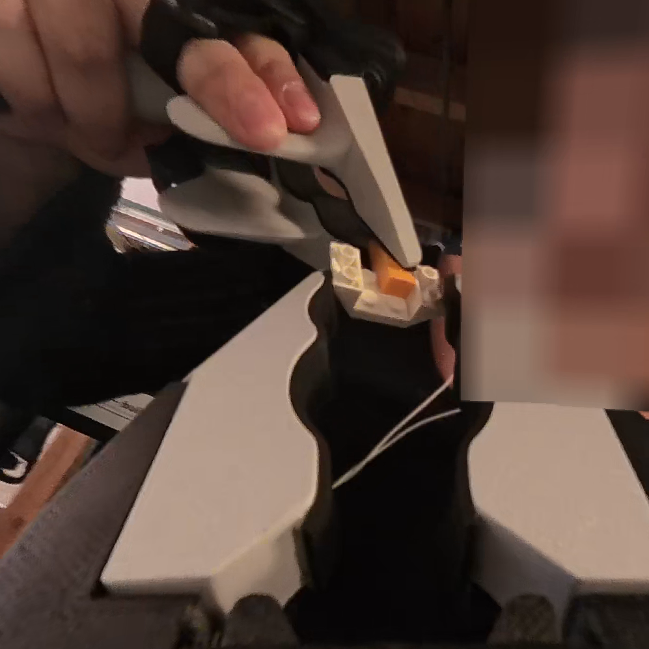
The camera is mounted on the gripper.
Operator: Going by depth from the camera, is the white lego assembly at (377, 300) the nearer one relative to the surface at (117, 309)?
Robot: yes
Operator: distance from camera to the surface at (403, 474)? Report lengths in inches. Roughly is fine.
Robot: Close to 15 in.
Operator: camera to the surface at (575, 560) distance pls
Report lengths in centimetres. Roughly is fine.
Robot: Roughly 6 cm.
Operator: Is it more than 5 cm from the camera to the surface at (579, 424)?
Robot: yes
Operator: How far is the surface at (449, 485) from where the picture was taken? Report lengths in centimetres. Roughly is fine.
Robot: The surface at (449, 485) sits about 37 cm away.
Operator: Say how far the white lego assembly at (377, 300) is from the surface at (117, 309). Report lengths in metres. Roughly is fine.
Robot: 0.29 m or so.
